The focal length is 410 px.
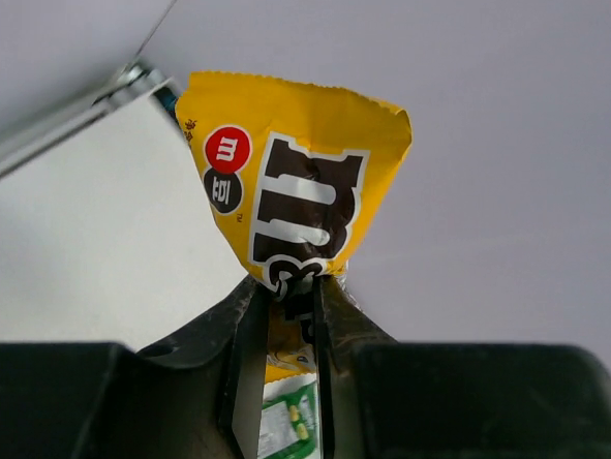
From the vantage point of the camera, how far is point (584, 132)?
30.6cm

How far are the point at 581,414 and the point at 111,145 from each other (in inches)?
18.59

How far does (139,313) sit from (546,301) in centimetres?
43.2

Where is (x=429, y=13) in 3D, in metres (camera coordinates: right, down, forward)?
(0.095, -0.165, 0.308)

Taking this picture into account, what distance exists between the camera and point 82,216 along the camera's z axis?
40.1 centimetres

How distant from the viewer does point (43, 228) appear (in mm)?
379

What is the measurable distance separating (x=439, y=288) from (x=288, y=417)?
0.802 ft

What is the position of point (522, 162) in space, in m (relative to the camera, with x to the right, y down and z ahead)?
(0.187, -0.057, 0.347)

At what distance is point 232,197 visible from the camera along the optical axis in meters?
0.109

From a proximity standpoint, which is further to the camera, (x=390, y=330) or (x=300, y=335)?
(x=390, y=330)

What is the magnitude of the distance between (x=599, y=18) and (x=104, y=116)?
444mm

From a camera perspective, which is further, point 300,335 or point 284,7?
point 284,7

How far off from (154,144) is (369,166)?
414 millimetres

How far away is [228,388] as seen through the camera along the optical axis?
0.239ft

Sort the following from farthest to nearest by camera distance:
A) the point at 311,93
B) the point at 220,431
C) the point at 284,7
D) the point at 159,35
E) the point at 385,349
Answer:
the point at 159,35
the point at 284,7
the point at 311,93
the point at 220,431
the point at 385,349

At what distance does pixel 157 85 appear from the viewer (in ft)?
1.588

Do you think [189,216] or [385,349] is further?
[189,216]

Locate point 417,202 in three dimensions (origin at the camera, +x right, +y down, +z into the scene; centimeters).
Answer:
(12.1, -3.0, 43.8)

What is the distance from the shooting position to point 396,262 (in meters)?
0.521

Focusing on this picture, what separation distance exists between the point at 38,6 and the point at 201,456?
289 millimetres

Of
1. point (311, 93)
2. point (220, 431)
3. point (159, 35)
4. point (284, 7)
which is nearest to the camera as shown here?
point (220, 431)

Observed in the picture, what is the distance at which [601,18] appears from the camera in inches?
10.15

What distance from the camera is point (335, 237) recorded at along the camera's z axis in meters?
0.108
